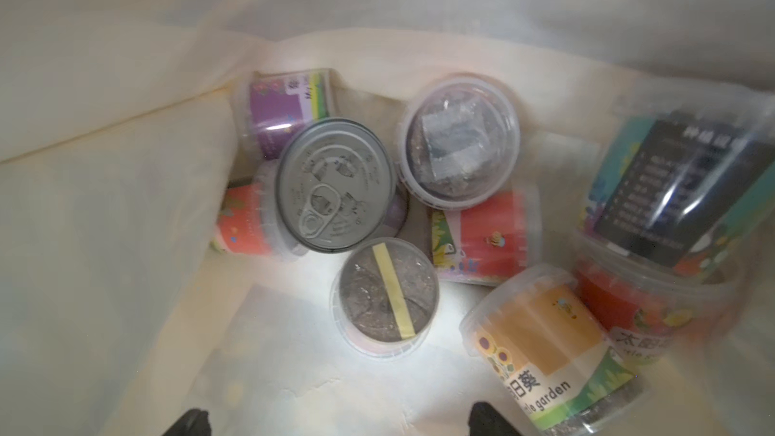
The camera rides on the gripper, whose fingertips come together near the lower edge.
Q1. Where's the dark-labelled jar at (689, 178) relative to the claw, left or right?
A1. Right.

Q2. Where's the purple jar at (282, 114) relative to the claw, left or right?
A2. Left.

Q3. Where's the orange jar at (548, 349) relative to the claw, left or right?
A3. Right.

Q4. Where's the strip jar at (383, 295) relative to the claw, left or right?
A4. Right.

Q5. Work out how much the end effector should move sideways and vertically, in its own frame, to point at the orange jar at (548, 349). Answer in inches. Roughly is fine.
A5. 4 inches right, 1 inch down.

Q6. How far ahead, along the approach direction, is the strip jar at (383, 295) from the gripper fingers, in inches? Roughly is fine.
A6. 4 inches.

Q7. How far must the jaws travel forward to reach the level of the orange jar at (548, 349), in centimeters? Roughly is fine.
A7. 6 centimeters.

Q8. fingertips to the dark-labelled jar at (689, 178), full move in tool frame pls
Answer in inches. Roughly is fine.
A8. 5 inches right, 2 inches up, 2 inches forward.

